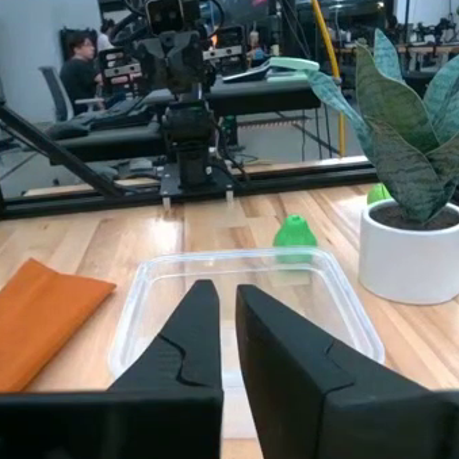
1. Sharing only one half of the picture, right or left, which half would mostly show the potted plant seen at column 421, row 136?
right
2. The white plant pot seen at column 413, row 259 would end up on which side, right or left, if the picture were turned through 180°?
left
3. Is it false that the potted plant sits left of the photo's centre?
yes
